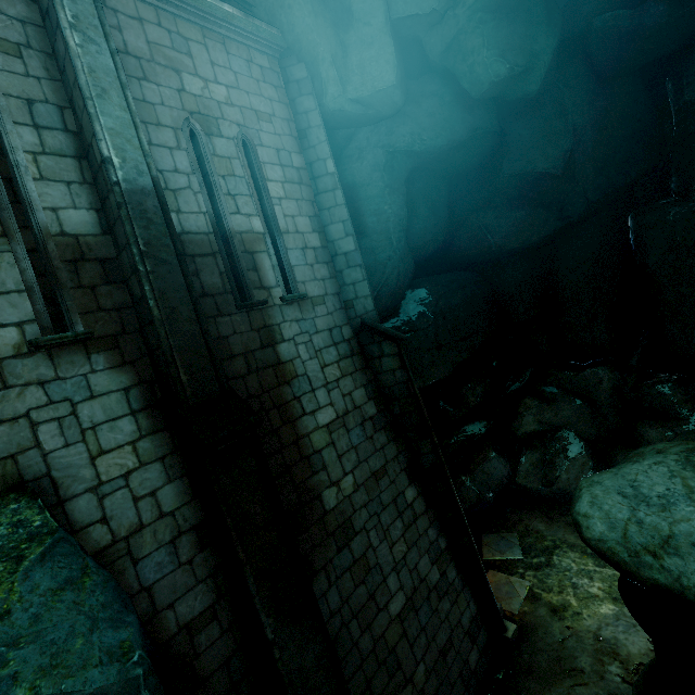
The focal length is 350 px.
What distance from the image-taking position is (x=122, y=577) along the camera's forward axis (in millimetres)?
3916

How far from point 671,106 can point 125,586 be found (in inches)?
652

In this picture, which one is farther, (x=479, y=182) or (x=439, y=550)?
(x=479, y=182)

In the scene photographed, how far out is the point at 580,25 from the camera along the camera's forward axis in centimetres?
851

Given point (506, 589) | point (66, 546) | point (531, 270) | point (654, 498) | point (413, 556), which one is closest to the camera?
point (66, 546)

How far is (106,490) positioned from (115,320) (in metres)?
2.05

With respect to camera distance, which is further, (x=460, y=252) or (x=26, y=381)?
(x=460, y=252)

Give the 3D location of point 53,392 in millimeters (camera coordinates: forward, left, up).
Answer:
(3924, 3317, -509)

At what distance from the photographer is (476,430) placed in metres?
13.3

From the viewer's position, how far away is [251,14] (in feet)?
23.2

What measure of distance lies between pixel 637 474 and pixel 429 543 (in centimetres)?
456

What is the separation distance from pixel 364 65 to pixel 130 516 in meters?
8.68

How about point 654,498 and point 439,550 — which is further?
point 439,550

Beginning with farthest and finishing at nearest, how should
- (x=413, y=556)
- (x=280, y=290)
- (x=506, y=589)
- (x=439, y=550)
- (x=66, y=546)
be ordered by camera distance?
(x=506, y=589) → (x=439, y=550) → (x=413, y=556) → (x=280, y=290) → (x=66, y=546)

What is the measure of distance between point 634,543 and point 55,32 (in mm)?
8556

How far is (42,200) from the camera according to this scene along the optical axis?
412 cm

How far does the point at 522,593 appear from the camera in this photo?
887 cm

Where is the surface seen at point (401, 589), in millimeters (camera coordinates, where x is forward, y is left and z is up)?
(6461, -999, -4492)

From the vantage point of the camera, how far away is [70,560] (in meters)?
2.95

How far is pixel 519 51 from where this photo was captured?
7.12 m

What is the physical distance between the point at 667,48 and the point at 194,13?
10458 millimetres

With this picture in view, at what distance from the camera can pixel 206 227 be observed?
550 cm

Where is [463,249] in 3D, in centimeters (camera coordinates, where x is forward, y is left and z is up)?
(1272, -423, 360)
